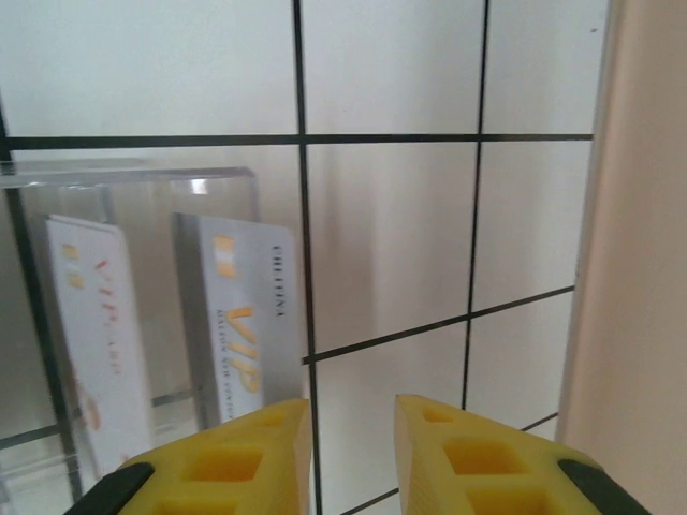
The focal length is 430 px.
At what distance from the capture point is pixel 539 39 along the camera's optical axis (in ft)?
0.740

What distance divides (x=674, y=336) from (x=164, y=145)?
313mm

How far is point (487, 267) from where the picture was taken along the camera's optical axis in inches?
9.64

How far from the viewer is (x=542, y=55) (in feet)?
0.753

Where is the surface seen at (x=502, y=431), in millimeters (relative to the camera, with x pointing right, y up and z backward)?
(27, -29, -71)

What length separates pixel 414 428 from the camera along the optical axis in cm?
7.3

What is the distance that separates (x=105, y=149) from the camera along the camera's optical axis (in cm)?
14.2

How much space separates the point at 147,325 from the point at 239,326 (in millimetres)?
70

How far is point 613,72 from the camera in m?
0.260

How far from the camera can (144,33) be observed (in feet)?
0.460

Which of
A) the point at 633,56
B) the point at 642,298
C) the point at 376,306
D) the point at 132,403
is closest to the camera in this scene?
the point at 132,403

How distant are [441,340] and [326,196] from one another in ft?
0.362

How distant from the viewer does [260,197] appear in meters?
0.171

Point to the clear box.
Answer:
(140, 194)

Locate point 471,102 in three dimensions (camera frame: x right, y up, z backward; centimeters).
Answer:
(6.5, 8.1, -21.3)

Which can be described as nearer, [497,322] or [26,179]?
[26,179]

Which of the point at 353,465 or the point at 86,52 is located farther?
the point at 353,465

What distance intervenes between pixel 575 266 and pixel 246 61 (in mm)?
247
